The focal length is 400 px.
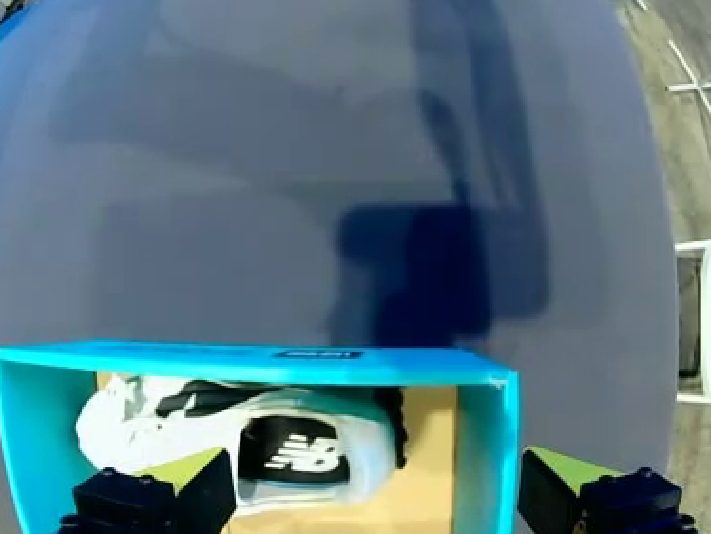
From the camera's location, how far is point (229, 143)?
1.204 ft

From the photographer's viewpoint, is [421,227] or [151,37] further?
[151,37]

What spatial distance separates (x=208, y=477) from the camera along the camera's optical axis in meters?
0.086

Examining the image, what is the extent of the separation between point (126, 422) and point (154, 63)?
0.393m

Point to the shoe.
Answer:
(240, 436)

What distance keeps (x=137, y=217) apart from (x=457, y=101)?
0.334 metres

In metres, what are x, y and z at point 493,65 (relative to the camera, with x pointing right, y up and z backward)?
(0.136, 0.209, -0.358)

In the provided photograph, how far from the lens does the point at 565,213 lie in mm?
331

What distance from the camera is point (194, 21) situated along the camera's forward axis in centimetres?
39.9

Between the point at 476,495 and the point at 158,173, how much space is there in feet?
1.320

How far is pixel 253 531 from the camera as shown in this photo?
0.310 metres

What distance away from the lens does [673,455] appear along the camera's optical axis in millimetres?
952

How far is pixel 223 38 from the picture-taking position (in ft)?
1.276

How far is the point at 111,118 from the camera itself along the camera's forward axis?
390 millimetres

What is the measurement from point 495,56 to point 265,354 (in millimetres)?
359

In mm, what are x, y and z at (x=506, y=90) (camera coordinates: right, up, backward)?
(146, 179, -353)

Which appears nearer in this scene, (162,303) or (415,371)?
(415,371)

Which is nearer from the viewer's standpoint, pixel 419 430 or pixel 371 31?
pixel 419 430
